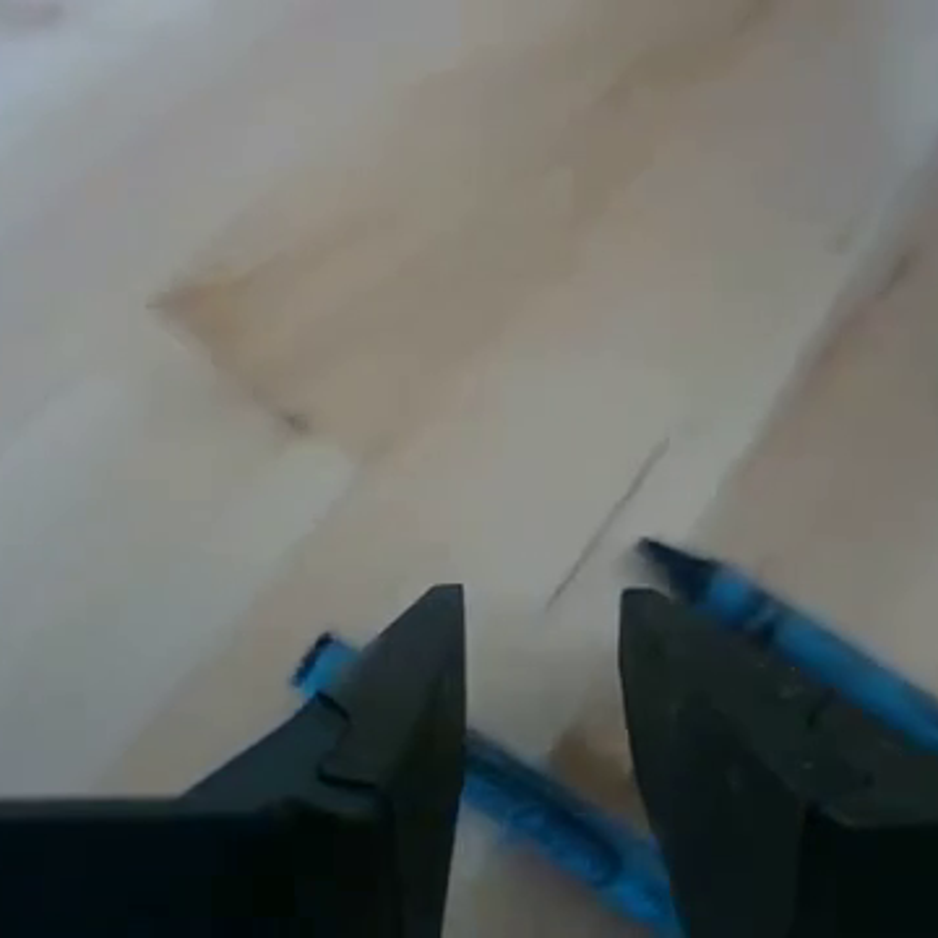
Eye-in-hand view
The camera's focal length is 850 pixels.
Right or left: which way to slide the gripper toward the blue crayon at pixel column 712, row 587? Right.
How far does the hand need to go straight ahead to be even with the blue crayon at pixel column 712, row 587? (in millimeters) 10 mm.
